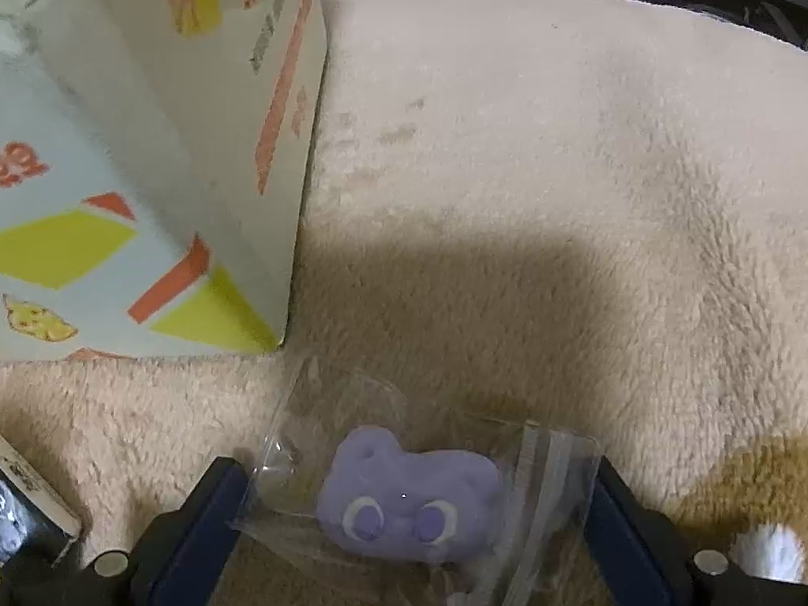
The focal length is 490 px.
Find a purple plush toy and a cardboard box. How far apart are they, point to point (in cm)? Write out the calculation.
Purple plush toy: at (383, 503), depth ~ 10.1 cm
Cardboard box: at (64, 161), depth ~ 5.3 cm
Difference across the image ~ 7.5 cm
Depth difference = 10.1 - 5.3 = 4.8 cm
Total distance = sqrt(difference across the image**2 + depth difference**2) = sqrt(7.5**2 + 4.8**2) = 8.9 cm
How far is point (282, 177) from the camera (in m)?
0.12
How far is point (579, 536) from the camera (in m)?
0.10
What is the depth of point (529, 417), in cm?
11.7
